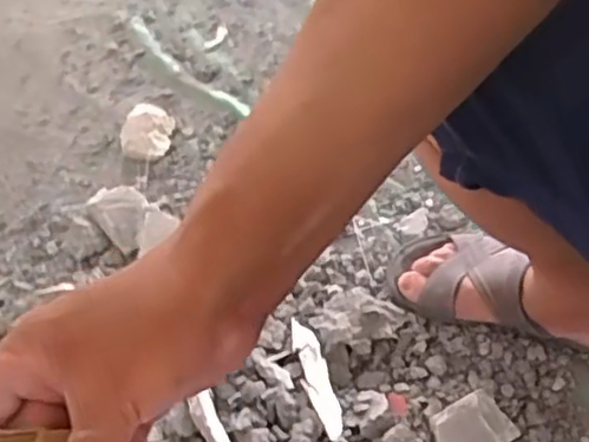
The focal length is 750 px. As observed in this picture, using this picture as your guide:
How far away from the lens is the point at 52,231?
904mm

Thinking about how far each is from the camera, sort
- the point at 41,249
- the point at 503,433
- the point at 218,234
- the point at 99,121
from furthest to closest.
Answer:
the point at 99,121 → the point at 41,249 → the point at 503,433 → the point at 218,234

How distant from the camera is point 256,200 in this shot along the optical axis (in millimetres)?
317

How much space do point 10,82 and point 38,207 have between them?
21.7cm

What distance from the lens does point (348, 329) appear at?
29.71 inches

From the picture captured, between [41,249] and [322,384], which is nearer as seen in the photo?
[322,384]

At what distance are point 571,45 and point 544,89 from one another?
2.5 cm

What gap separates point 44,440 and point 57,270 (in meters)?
0.573

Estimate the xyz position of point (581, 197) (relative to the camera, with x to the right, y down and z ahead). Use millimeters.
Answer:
(166, -13, 425)

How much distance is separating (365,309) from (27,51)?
24.64 inches

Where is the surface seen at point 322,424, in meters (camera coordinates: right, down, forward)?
(0.027, 0.193, 0.695)

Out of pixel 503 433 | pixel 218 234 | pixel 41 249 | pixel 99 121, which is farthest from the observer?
pixel 99 121

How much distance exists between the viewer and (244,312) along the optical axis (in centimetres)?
32.3

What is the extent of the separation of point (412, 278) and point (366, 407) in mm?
151

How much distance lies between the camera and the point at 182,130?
96.7 centimetres

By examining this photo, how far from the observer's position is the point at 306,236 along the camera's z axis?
33.2 centimetres

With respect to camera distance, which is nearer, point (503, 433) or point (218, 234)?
point (218, 234)

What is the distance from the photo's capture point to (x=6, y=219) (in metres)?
0.921

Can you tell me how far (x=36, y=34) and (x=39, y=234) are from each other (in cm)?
33.7

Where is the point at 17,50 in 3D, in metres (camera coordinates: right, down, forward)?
(-0.367, -0.221, 1.100)

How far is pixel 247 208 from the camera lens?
317mm

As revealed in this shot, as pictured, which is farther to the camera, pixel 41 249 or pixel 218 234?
pixel 41 249

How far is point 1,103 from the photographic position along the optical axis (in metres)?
1.026
